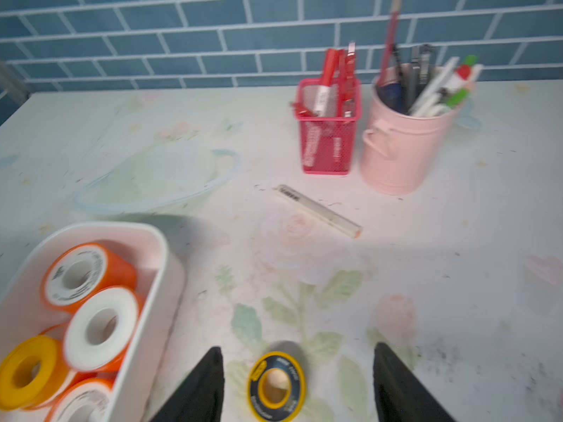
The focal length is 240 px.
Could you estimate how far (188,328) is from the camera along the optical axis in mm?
275

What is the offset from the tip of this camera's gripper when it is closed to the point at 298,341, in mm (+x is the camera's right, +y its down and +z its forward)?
(14, 78, 157)

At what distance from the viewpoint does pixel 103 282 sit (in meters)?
0.265

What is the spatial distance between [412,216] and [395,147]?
0.095 meters

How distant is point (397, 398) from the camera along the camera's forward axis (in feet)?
0.222

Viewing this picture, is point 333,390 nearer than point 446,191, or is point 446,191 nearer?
point 333,390

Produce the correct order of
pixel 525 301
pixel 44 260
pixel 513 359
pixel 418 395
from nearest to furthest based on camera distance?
pixel 418 395 < pixel 513 359 < pixel 525 301 < pixel 44 260

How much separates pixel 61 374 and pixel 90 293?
7.2 cm

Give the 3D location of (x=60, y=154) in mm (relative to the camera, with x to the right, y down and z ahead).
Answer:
(-436, -104, 494)

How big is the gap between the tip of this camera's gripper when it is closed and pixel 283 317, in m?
0.183

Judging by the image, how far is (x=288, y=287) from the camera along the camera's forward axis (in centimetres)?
28.3

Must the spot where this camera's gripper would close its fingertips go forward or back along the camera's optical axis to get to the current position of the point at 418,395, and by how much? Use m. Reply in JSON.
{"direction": "back", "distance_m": 0.029}

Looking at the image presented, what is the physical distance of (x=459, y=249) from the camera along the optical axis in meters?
0.277

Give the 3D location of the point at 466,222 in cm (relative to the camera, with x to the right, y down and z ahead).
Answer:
(23.8, 1.4, 29.3)

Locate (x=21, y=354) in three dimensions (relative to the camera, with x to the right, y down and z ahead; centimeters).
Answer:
(-25.7, 13.2, 24.2)

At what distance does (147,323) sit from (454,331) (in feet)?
0.997

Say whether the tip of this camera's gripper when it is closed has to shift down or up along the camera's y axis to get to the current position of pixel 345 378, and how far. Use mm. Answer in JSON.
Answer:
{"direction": "down", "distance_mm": 101}

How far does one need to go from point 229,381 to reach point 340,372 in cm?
11.3

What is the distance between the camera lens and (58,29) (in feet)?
1.715

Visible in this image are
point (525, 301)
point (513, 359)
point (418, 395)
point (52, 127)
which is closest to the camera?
point (418, 395)

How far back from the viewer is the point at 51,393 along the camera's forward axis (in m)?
0.229

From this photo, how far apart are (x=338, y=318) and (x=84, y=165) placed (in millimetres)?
514

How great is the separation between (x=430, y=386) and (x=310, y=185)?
25.8cm

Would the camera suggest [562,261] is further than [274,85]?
No

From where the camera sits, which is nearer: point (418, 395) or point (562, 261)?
point (418, 395)

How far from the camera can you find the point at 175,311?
278mm

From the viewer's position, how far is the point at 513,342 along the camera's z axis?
222 mm
